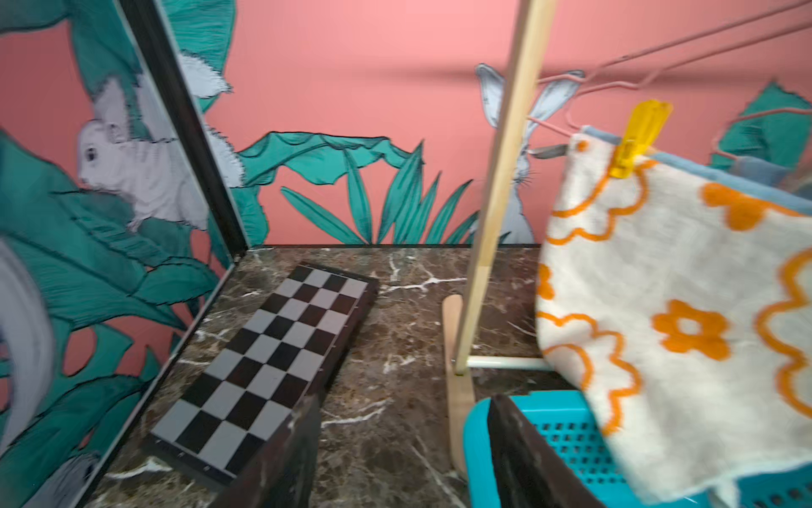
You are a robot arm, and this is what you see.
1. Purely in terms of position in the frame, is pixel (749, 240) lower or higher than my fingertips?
higher
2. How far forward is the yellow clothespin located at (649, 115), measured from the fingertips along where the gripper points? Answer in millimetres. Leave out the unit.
185
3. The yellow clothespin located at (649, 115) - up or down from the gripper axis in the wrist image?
up
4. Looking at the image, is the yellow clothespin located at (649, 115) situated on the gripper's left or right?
right
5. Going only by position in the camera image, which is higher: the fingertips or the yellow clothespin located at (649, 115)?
the yellow clothespin located at (649, 115)
